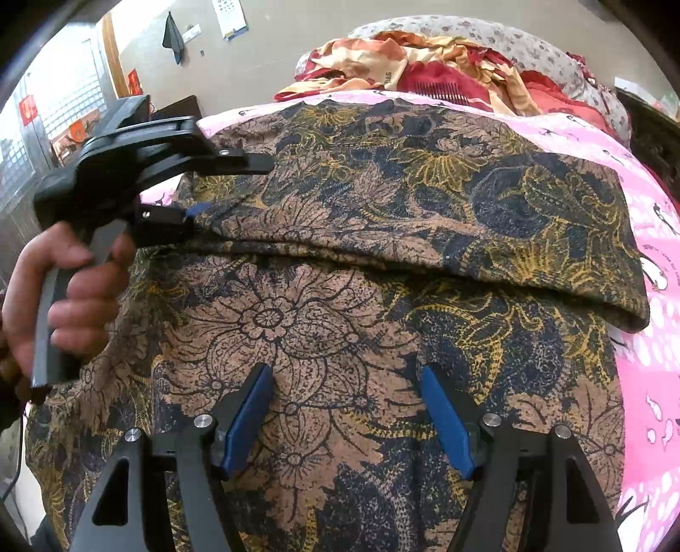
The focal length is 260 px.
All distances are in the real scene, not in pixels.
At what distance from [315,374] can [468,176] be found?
0.182 m

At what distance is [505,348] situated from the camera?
0.096 meters

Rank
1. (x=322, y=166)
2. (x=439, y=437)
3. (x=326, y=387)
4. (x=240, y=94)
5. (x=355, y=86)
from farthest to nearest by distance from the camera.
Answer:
(x=240, y=94) → (x=355, y=86) → (x=322, y=166) → (x=326, y=387) → (x=439, y=437)

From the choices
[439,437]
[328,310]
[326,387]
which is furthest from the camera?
[328,310]

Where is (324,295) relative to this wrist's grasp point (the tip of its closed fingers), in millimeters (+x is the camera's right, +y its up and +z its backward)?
(-10, 39, -8)

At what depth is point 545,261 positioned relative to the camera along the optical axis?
11.4 centimetres

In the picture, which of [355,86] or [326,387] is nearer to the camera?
[326,387]

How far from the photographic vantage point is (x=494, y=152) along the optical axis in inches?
6.95

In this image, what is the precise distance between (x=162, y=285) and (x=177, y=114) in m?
1.779

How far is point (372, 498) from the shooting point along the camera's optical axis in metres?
0.071

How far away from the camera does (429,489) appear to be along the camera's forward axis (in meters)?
0.072

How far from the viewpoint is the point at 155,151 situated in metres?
0.110

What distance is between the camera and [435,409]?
85mm

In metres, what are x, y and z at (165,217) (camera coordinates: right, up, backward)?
(-0.143, 0.067, -0.171)

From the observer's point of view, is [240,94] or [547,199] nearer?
[547,199]

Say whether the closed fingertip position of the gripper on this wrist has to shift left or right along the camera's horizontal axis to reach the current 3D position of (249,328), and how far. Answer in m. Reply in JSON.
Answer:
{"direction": "left", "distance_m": 0.049}

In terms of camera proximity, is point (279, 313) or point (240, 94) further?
point (240, 94)

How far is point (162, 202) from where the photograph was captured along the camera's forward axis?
0.961 ft

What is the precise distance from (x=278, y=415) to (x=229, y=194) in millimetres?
226

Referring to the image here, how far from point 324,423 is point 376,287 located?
0.073m

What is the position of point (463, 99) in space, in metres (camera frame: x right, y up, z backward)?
(0.320, 0.527, -0.485)

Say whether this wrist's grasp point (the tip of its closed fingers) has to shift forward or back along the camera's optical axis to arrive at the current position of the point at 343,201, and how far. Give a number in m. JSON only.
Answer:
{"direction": "forward", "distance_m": 0.048}

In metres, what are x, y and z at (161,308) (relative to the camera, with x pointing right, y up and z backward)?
(-0.120, -0.005, -0.146)

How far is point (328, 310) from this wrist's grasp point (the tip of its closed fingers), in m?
0.033

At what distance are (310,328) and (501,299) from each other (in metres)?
0.095

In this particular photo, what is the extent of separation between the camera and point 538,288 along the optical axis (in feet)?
0.356

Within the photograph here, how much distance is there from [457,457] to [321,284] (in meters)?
0.107
